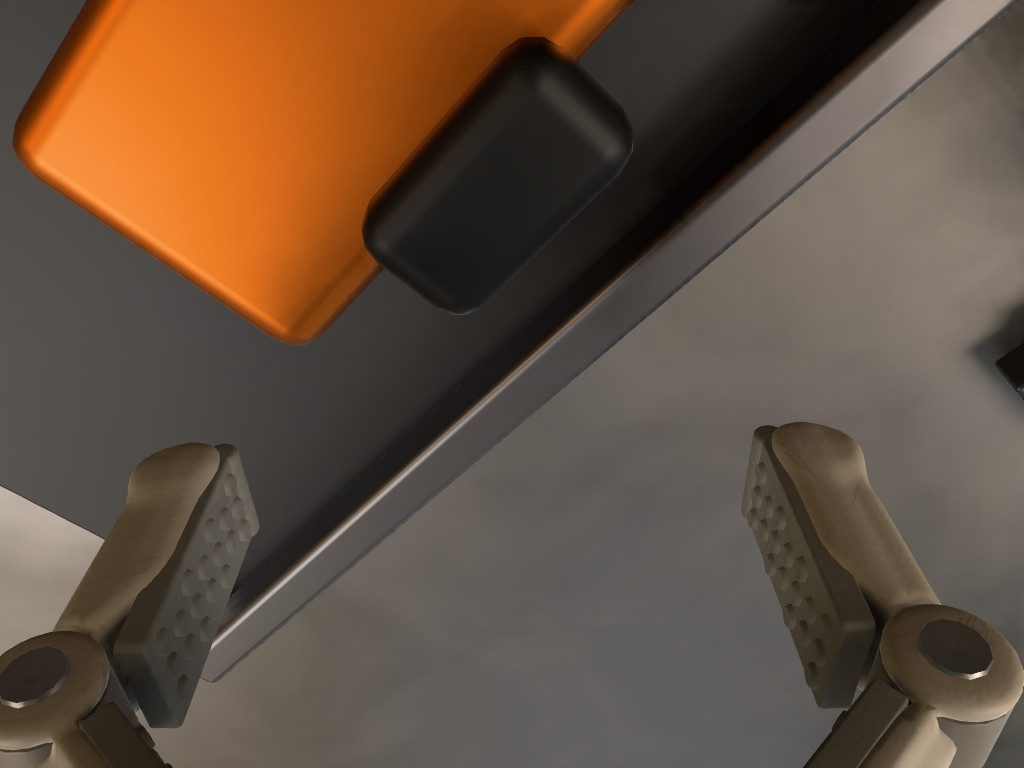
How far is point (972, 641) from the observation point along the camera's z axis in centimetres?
8.3

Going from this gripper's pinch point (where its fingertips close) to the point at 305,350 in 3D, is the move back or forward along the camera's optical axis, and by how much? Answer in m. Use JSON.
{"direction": "forward", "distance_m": 0.040}

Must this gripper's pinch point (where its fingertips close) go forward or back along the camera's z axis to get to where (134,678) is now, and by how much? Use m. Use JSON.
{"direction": "back", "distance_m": 0.029}

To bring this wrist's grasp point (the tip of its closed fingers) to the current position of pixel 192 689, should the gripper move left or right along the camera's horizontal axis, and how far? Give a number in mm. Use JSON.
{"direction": "left", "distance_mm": 36}

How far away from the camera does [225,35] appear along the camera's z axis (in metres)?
0.101

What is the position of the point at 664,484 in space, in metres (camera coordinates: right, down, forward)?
(0.035, 0.023, 0.191)

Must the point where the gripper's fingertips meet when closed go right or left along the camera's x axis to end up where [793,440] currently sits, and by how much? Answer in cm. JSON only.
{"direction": "right", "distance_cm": 3.8}

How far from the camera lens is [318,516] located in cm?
17.9

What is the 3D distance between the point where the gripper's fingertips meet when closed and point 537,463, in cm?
6.8

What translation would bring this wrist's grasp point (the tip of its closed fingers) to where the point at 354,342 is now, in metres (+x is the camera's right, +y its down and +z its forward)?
(-0.028, -0.020, 0.039)

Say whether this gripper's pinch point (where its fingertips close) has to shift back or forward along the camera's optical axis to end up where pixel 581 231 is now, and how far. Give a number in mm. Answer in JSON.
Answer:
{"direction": "forward", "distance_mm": 26}

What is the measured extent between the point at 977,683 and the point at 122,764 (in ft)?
0.263

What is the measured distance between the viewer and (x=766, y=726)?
0.808 ft

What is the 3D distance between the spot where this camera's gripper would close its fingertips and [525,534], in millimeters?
84

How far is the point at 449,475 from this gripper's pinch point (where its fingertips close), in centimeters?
4.1

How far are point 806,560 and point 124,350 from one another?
0.127 m

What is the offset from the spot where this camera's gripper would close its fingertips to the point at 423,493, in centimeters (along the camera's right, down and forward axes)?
(-1.5, 0.8, 4.3)

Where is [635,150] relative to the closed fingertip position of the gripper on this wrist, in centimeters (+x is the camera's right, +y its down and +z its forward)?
(2.2, -5.1, 1.8)

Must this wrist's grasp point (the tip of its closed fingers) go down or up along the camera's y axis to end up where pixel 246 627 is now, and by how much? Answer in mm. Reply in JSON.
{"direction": "down", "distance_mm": 41}
